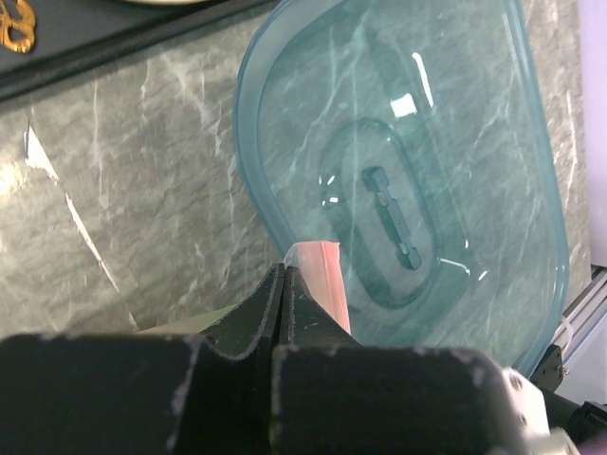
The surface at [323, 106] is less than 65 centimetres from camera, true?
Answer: yep
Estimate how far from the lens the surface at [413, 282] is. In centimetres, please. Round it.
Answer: 36 centimetres
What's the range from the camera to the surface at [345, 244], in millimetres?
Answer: 307 millimetres
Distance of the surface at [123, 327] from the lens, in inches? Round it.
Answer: 9 inches
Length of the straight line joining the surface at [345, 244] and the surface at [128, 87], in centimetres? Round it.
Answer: 19 centimetres
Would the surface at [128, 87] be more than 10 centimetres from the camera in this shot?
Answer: yep
